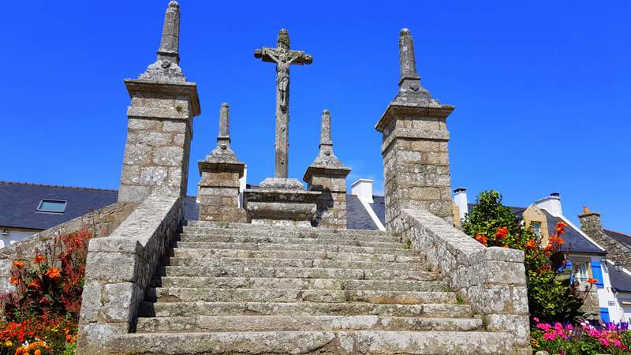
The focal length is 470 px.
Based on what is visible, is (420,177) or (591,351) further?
(420,177)

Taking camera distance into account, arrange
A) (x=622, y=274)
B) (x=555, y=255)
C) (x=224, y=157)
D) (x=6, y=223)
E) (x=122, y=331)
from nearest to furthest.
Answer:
(x=122, y=331) → (x=555, y=255) → (x=224, y=157) → (x=6, y=223) → (x=622, y=274)

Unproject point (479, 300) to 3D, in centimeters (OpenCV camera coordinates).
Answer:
(168, 126, 478)

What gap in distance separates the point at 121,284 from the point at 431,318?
117 inches

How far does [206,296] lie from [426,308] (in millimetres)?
2276

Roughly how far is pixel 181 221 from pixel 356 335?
3.64 m

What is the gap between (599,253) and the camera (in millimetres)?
21141

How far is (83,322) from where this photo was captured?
13.0 ft

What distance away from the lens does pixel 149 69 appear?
7.32 m

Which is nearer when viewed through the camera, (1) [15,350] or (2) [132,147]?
(1) [15,350]

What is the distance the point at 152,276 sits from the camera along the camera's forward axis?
490cm

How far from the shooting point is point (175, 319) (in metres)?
4.23

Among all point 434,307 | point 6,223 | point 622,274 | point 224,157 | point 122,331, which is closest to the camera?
point 122,331

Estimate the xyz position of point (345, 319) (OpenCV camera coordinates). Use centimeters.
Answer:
(29, 137, 449)

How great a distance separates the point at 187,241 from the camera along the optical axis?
19.9 ft

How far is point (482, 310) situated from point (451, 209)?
9.52ft

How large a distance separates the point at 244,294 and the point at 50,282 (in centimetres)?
230

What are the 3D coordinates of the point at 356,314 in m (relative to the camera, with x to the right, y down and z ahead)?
(0.42, 1.39, 4.72)

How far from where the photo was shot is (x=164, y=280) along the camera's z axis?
493cm

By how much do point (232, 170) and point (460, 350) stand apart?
7510 millimetres

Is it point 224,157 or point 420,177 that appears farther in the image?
point 224,157

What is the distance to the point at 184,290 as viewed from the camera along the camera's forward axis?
4703 millimetres

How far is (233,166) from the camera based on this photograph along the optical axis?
1074 centimetres
